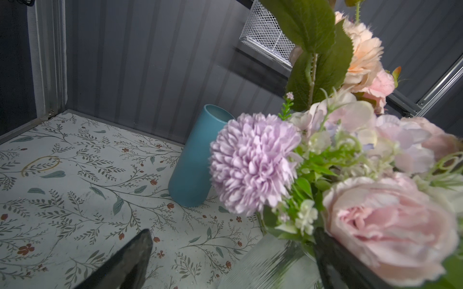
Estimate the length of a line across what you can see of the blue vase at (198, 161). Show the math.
Actual size ≈ 22.2 cm
Opposite edges: (181, 205), (221, 108)
Apparent size = √((221 - 181)² + (205 - 108)²) = 105 px
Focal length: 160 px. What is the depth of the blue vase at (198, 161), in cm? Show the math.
Depth = focal length × actual size / apparent size = 160 × 22.2 / 105 = 33.8 cm
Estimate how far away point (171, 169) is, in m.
0.456
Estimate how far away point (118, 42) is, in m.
0.435
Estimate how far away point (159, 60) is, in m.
0.468
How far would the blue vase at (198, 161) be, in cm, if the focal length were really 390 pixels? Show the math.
Depth = focal length × actual size / apparent size = 390 × 22.2 / 105 = 82.5 cm
